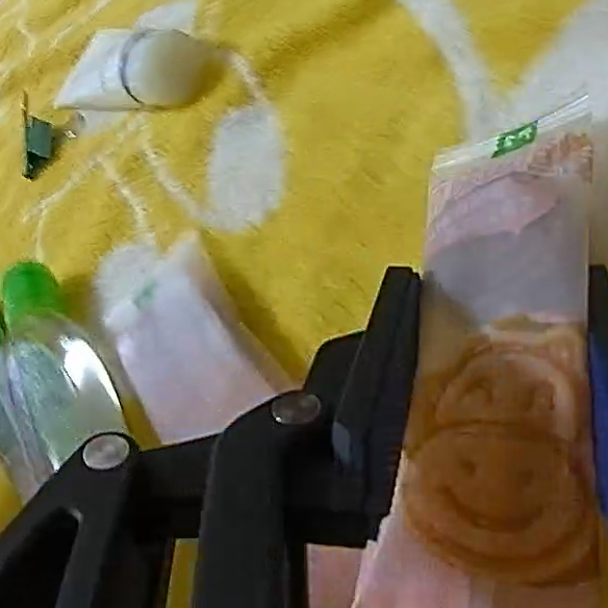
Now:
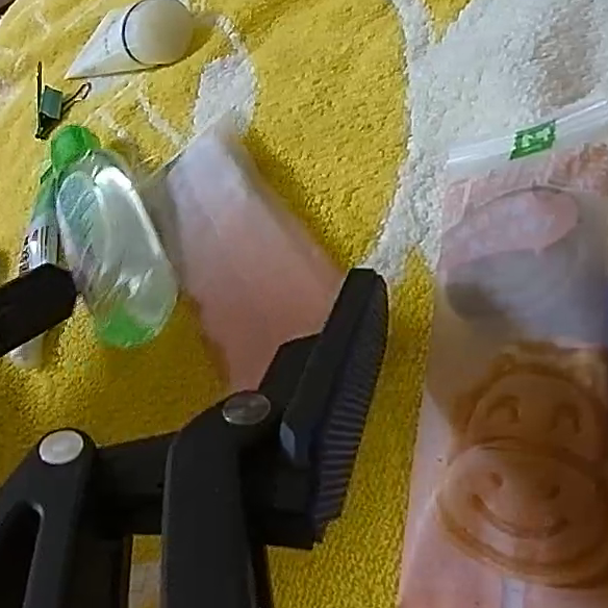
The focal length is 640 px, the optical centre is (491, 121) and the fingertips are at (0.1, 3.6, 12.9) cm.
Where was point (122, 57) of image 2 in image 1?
[119, 94]
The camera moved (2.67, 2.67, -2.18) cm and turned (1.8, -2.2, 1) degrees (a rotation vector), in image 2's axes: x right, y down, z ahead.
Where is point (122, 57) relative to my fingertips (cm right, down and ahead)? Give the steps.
Same point in image 1: (119, 94)
Lens distortion: too large to triangulate
Depth by eye ≈ 24.1 cm
Right of the camera ≈ -15.9 cm
Down from the camera ≈ -2.8 cm
Offset = (right, down, depth) - fingertips = (-15.9, -2.8, 24.1) - (0.1, 3.6, 12.9) = (-16.0, -6.4, 11.2) cm
Between the fingers? no
